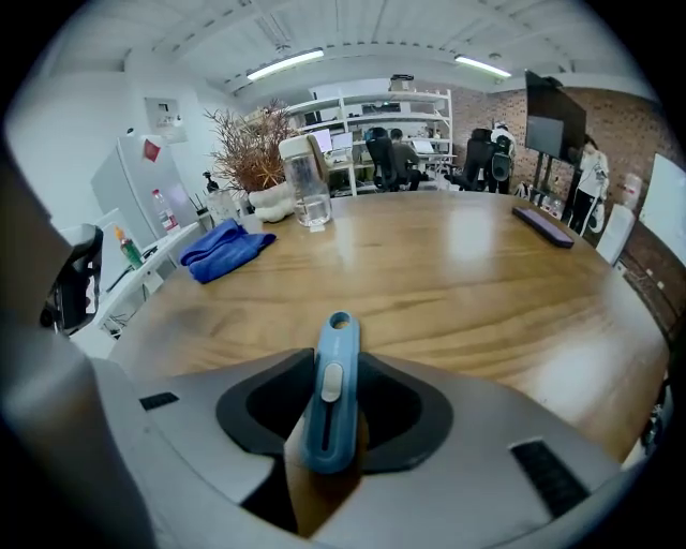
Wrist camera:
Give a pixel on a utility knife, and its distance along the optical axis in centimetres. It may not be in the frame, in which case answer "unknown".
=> (330,397), 9 centimeters
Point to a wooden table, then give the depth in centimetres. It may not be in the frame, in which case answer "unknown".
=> (481,288), 13 centimeters
